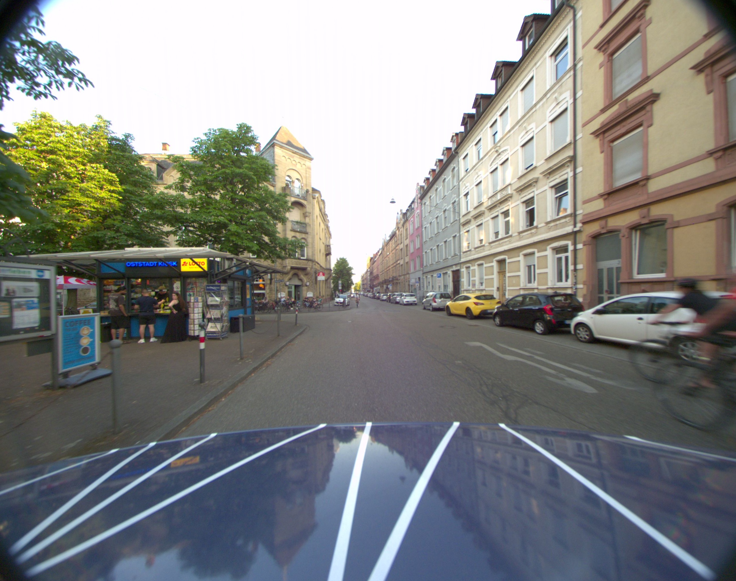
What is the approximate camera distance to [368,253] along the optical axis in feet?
154

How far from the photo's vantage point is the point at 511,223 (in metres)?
17.5

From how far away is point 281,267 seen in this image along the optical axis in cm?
2691

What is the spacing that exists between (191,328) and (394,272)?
59.1m

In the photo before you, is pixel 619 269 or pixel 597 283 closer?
pixel 619 269

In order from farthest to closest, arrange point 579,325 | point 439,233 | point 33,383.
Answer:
point 439,233, point 579,325, point 33,383

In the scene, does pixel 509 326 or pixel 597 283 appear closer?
pixel 509 326

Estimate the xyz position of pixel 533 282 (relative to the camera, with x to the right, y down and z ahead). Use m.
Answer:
(10.06, -0.67, 15.86)

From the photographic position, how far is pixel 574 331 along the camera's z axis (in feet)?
25.6

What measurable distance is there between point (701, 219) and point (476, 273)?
47.6 ft

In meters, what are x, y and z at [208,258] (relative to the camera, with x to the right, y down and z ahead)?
(-4.84, -1.05, 7.75)

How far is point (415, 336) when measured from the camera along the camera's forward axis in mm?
9660

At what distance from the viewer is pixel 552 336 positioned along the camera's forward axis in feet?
30.0

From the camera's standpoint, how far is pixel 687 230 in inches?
329

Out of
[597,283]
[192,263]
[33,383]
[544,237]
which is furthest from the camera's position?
[544,237]

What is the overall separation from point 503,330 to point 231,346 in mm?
10458

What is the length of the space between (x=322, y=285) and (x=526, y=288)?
25.9 metres

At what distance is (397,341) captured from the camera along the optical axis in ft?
28.3

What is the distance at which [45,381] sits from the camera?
4975 millimetres

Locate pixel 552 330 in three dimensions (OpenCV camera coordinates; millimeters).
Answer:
(6039, 1228, 8539)

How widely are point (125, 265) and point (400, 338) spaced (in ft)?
30.7

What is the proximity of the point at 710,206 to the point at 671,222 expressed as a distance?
0.98 meters

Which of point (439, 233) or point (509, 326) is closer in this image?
point (509, 326)
